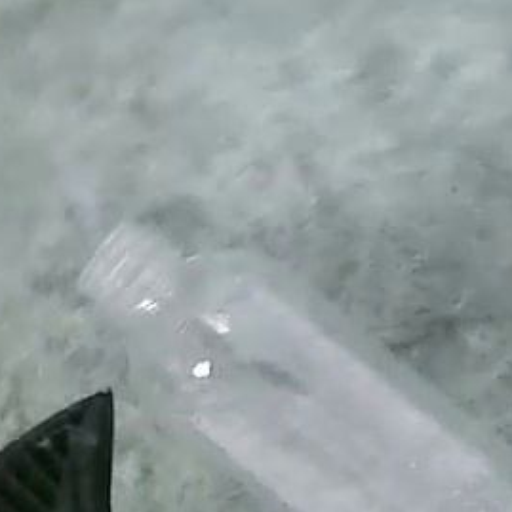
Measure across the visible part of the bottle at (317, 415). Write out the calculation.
Real size ≈ 4.4 cm
Edges: (262, 488), (370, 348)
Size in the image = √((370 - 262)² + (488 - 348)²) = 177 px
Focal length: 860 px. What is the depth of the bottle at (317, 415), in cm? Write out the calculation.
Depth = focal length · real size / size in the image = 860 · 4.4 / 177 = 21.4 cm
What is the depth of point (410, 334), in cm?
20.5
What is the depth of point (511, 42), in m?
0.19
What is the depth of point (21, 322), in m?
0.19
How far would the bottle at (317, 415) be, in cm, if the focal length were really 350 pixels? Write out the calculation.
Depth = focal length · real size / size in the image = 350 · 4.4 / 177 = 8.7 cm
